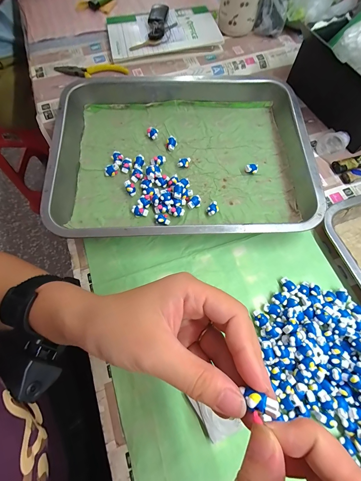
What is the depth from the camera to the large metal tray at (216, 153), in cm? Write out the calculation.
Edge pixels: (42, 191), (322, 184)
Actual size across the line of sight ~ 40.5 cm
Size in the image = sqrt((322 - 42)**2 + (191 - 184)**2) = 280 px
Focal length ~ 230 px
Depth = focal length * actual size / size in the image = 230 * 40.5 / 280 = 33.3 cm
